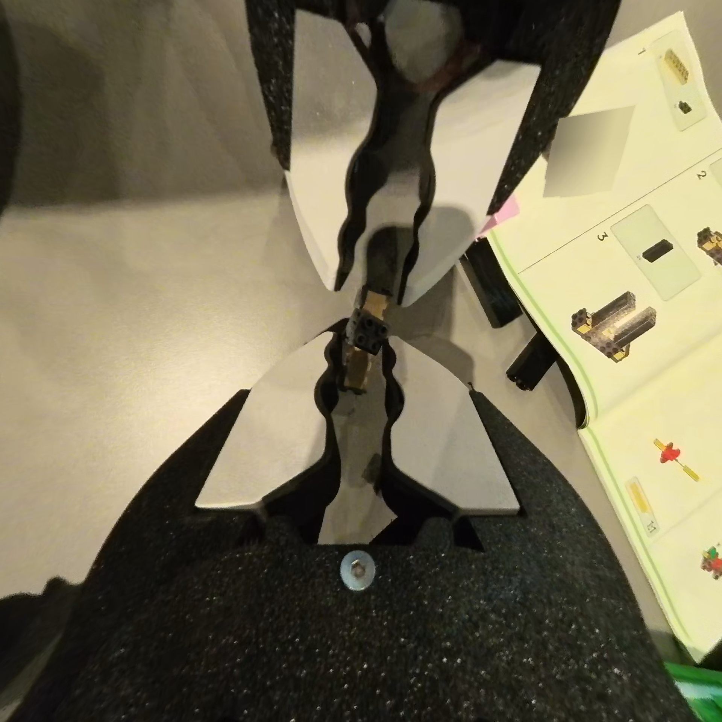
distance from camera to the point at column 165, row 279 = 14.7 cm
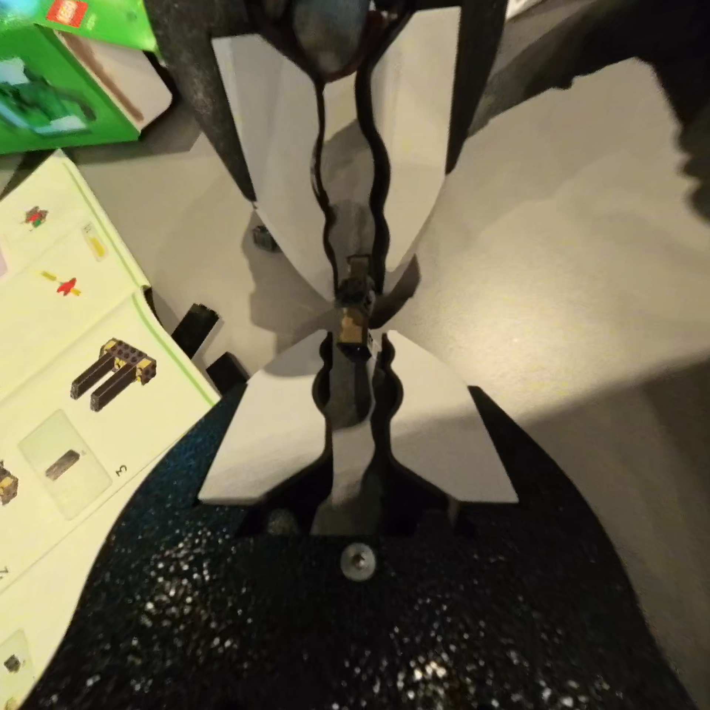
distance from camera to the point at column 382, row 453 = 14.3 cm
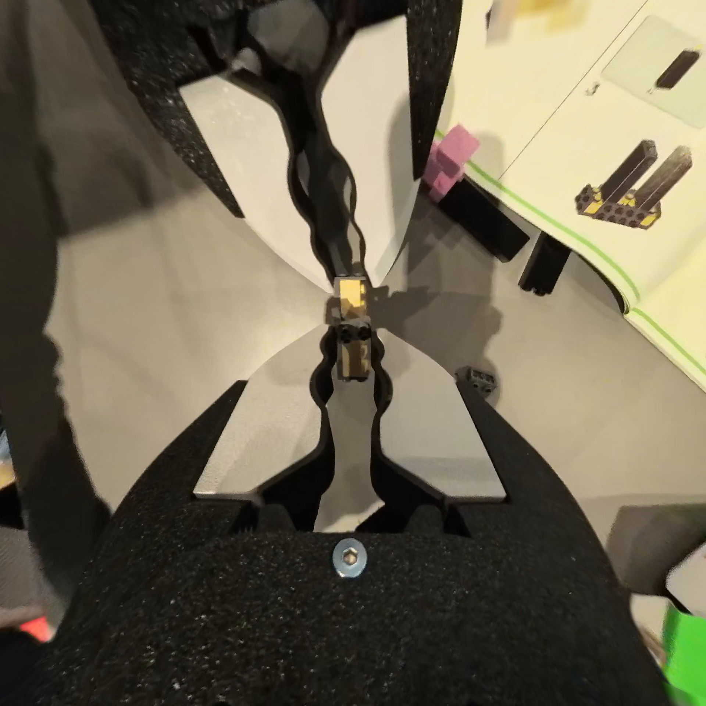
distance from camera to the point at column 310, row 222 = 11.7 cm
